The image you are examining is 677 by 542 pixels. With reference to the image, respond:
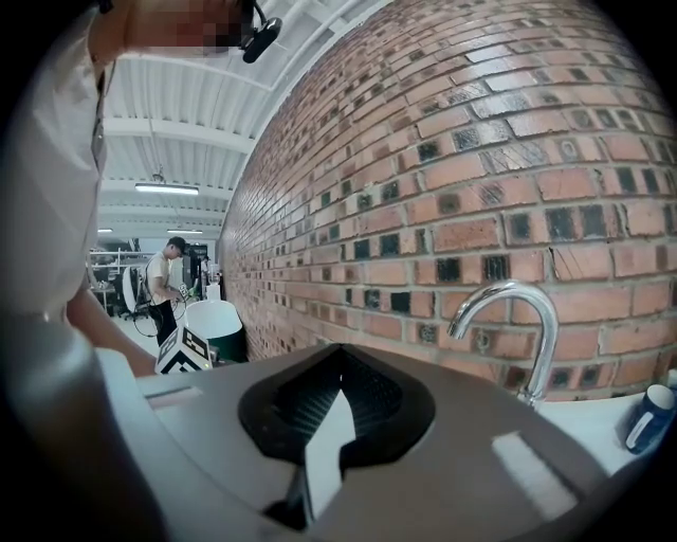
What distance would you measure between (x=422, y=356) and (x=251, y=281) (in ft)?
4.324

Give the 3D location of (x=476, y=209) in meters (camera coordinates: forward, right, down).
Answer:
(0.209, 0.229, -0.099)

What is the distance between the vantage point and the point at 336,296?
0.463 m

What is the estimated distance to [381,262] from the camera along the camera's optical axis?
1.156 ft

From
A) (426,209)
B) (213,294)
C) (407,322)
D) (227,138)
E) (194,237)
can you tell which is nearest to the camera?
(426,209)

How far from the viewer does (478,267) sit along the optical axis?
0.213 meters

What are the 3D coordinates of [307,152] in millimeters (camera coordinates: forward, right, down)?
(582, -135, -487)

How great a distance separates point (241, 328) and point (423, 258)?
2.025 metres

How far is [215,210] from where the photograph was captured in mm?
3657

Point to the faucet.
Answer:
[550,332]

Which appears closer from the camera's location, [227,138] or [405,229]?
[405,229]

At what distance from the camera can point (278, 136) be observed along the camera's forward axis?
0.872 meters

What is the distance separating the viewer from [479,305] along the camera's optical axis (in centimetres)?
15.1

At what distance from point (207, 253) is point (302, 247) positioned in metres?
5.298

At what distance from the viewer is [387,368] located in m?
0.072

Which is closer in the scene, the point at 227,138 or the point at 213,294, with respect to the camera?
the point at 227,138

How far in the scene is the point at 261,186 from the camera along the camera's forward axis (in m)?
1.042

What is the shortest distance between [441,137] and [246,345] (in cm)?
221.1
